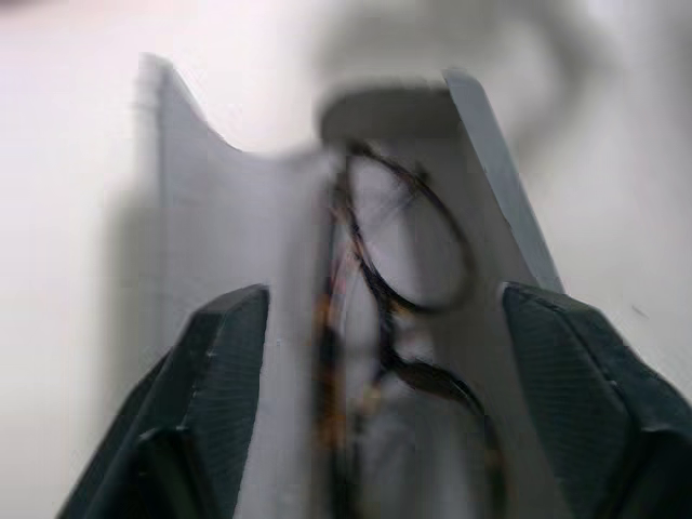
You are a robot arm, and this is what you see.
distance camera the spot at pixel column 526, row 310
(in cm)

9.2cm

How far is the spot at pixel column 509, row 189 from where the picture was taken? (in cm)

11.6cm

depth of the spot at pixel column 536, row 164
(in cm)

16.0cm

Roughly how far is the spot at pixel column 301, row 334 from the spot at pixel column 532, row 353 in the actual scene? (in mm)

70mm

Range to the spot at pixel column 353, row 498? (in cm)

11.5cm

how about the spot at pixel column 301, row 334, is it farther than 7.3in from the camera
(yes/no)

no

